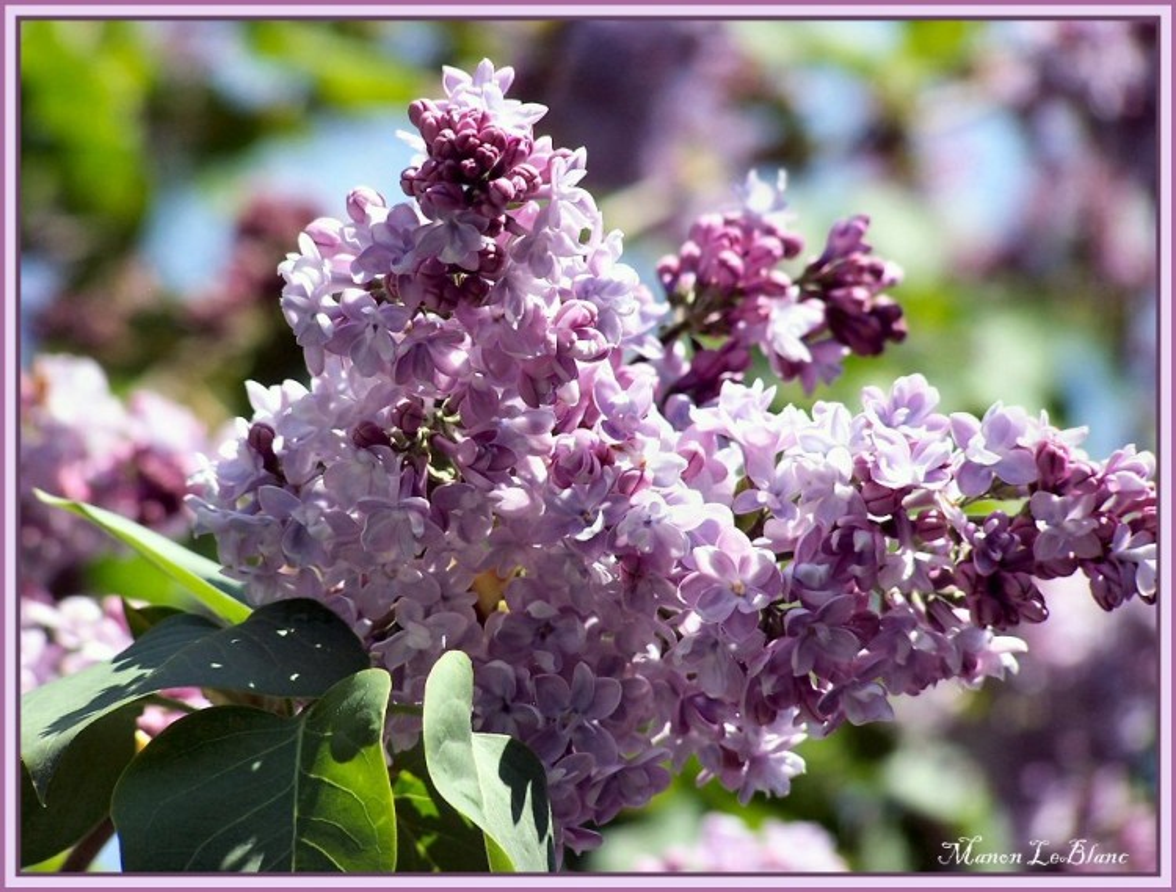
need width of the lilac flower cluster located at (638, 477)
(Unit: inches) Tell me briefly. Maybe 6.4 in.
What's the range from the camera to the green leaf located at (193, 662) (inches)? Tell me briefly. About 16.2 in from the camera.
